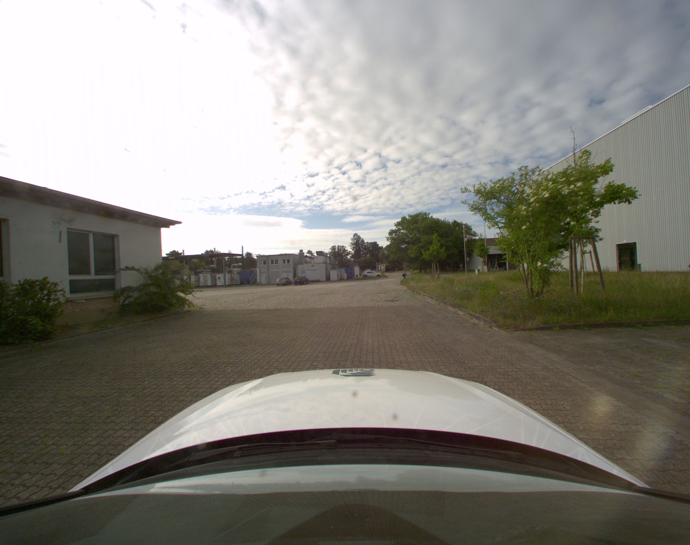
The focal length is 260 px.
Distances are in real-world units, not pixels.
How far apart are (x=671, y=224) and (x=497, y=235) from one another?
85.1ft

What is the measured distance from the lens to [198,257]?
57735 millimetres

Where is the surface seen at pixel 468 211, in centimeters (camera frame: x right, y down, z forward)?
(396, -196, 864)

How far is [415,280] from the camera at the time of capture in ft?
91.8

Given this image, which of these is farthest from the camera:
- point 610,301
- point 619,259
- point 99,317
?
point 619,259

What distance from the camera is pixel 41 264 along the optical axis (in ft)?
24.9

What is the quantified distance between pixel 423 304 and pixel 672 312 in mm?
6634

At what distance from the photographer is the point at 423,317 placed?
797cm

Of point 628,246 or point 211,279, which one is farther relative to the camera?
point 211,279

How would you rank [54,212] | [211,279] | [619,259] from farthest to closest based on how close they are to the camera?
[211,279], [619,259], [54,212]

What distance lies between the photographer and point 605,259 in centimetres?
2774

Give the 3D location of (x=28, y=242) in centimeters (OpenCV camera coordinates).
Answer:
(-911, -80, 733)

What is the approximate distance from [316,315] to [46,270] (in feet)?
26.9

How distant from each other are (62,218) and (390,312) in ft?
36.3

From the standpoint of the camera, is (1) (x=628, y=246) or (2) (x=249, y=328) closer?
(2) (x=249, y=328)

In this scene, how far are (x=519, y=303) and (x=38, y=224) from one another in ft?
45.2

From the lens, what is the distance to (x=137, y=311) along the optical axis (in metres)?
9.53

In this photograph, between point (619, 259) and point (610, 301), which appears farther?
point (619, 259)

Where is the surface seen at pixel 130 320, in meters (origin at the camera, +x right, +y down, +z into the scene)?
(-7.62, 1.69, 8.96)

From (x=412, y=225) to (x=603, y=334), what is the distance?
6564cm

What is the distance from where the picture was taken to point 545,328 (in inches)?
227

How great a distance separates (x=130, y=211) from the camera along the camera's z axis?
984cm

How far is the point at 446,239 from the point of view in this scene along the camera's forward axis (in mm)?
60465
